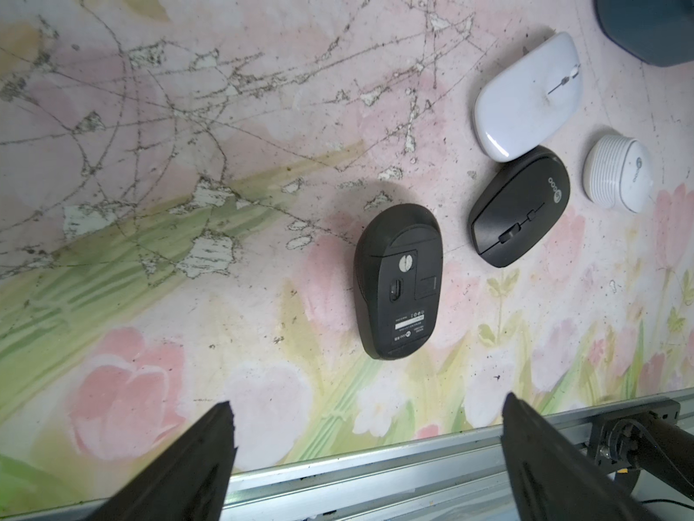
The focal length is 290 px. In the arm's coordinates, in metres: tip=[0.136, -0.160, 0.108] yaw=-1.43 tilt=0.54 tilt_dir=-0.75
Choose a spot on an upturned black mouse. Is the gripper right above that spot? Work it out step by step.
Upturned black mouse: at (398, 288)
Spot straight below the gripper: (302, 318)
Error right in the image: about 0.051 m
Error up in the image: about 0.019 m
Image right, in the arm's axes = (cos(yaw), sin(yaw)) = (cos(-1.43), sin(-1.43)) = (0.140, -0.990)
Image up, in the arm's axes = (-sin(yaw), cos(yaw)) = (0.990, 0.140)
Move = error right * image right + error up * image up = 0.051 * (0.140, -0.990) + 0.019 * (0.990, 0.140) = (0.026, -0.048) m
Target = tip + move = (0.136, -0.160) + (0.026, -0.048) = (0.162, -0.208) m
Distance to move = sqrt(0.026^2 + (-0.048)^2) = 0.055 m
Lined up (within 0.02 m)? 0.055 >= 0.02, so no
